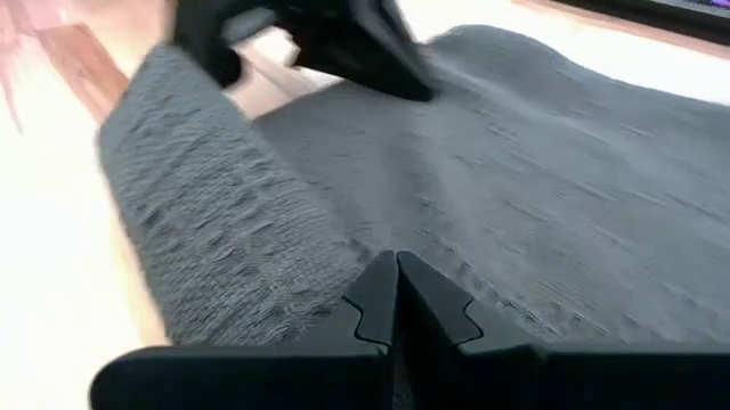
I'm trying to figure out if the point at (364, 302) or the point at (113, 363) is closer to the camera. Which? Answer: the point at (113, 363)
What's the depth to the point at (260, 351)? Answer: ~3.5 cm
What depth would a depth sensor at the camera report for the point at (185, 42)? Answer: ~16.8 cm
Give the depth of the point at (617, 370) relative to the camera. Answer: ~3.5 cm
Tell me the distance from the viewpoint to the point at (219, 390). Answer: ~3.5 cm
Does the point at (392, 319) sit beyond the 20 cm mark from the camera? Yes or no? Answer: no
Between the point at (113, 363) and the point at (617, 370), how far is it? Answer: ~4.8 cm
